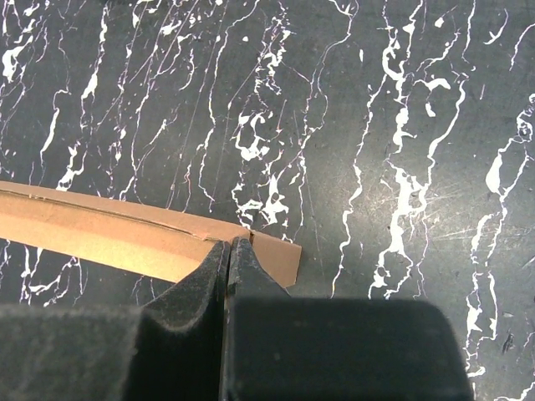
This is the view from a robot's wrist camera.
Ignoring sideways offset, the cardboard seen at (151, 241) is ahead of the fingertips along the gripper's pointing direction by 1.8 cm.
The lateral shift required before the jaws line up with the cardboard is 4.0 cm left.
